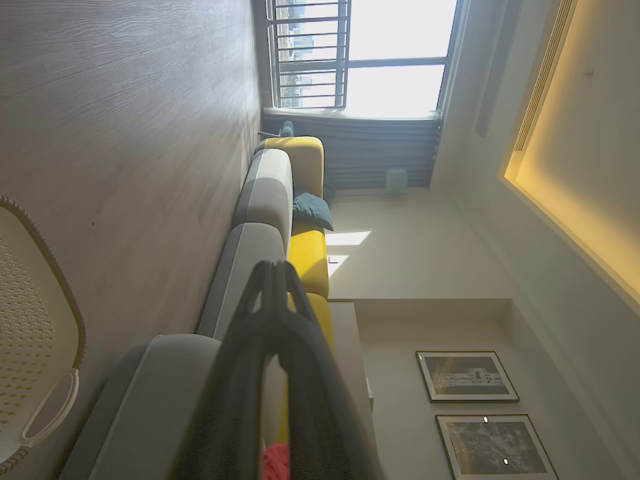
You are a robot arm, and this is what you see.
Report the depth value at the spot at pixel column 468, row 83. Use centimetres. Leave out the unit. 351.2
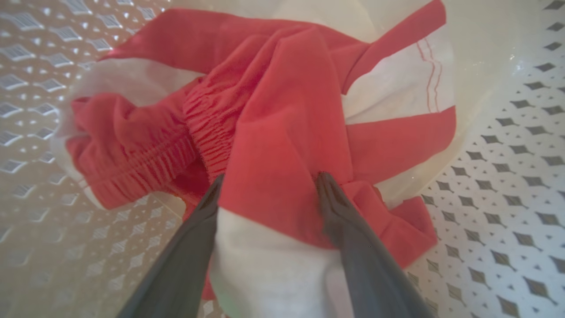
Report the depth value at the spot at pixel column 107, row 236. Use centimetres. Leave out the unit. 12.4
